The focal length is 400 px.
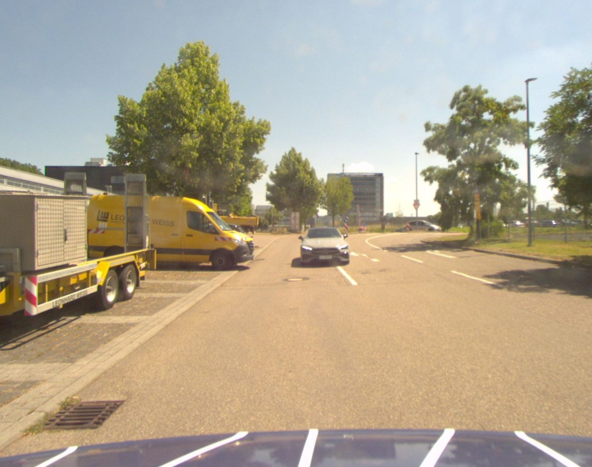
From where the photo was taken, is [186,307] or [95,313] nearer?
[95,313]

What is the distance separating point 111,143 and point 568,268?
16604 millimetres

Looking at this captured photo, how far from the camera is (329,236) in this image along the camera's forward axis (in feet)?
58.2

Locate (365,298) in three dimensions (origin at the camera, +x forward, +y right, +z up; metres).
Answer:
(8.85, 1.55, -1.43)

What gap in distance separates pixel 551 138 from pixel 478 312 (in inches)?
269

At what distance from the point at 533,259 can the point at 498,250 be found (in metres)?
3.35

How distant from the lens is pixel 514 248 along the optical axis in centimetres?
1698

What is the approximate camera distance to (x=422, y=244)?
24.2 metres

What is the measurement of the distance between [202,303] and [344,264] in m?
7.84

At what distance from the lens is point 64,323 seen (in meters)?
7.20

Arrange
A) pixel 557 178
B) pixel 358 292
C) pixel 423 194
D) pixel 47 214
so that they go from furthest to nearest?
pixel 423 194, pixel 557 178, pixel 358 292, pixel 47 214

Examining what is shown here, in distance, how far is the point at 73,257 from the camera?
20.8 ft

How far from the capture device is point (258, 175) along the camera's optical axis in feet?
60.8

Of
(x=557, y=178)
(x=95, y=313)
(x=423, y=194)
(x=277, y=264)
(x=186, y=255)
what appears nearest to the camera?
(x=95, y=313)

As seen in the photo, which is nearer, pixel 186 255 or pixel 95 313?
pixel 95 313

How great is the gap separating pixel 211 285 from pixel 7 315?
6.51 m

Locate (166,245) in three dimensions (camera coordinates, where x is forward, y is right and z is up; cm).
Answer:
(1416, -446, -41)

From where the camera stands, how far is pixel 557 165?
36.4ft

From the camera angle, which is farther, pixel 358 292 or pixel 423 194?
pixel 423 194

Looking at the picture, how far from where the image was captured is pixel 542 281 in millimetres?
9795

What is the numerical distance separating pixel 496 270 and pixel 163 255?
10.9 m

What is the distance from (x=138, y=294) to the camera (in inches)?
396

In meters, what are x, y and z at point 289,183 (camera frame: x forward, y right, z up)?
(52.12, -0.77, 6.47)
